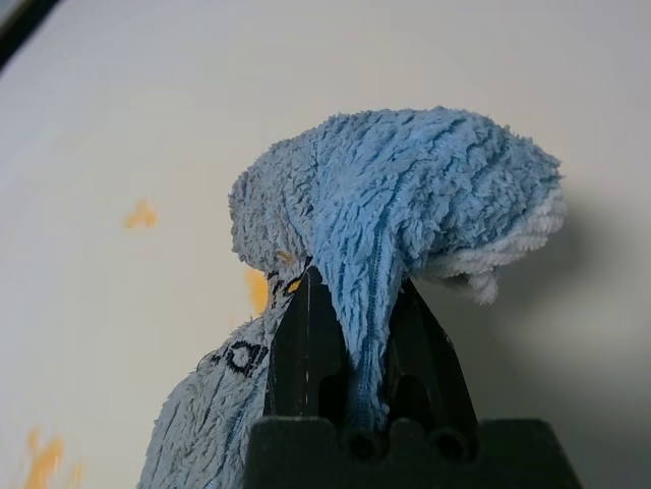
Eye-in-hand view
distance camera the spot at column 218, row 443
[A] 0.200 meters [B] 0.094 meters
[B]
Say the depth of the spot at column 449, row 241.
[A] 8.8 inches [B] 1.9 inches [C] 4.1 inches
[C]
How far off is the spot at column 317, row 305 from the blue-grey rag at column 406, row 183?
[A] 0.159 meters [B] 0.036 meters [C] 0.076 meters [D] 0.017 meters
[B]
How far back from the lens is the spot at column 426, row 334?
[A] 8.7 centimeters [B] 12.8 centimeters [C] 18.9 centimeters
[A]
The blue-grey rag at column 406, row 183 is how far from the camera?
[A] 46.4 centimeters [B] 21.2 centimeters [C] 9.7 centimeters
[C]
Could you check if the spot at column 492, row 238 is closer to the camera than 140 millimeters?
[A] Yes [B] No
[A]
